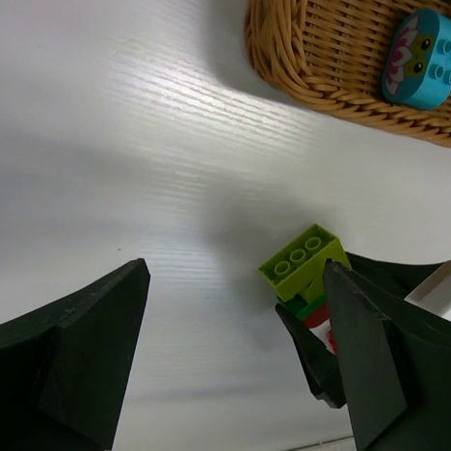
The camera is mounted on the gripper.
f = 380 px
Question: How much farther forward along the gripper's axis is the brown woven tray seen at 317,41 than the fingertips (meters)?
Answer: 0.171 meters

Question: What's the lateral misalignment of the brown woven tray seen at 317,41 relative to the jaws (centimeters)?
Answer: 5.3 centimeters right

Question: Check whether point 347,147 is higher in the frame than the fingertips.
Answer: yes

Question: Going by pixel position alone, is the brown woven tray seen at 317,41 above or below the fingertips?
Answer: above

